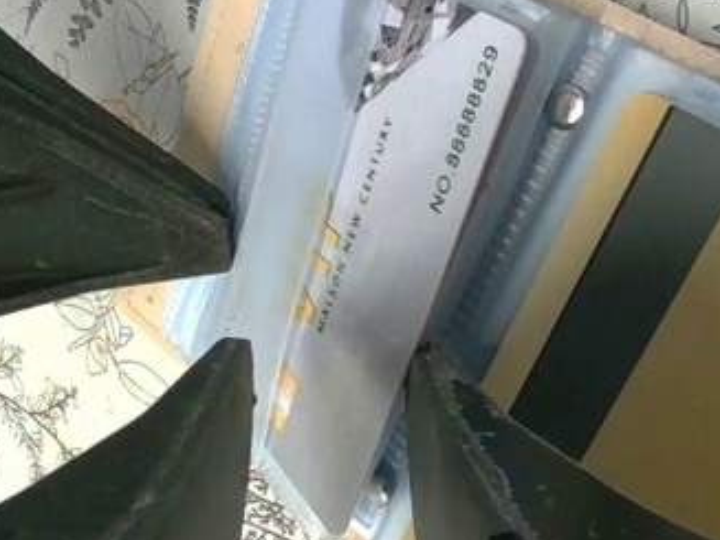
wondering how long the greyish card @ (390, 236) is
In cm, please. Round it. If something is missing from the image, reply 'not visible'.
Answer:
9
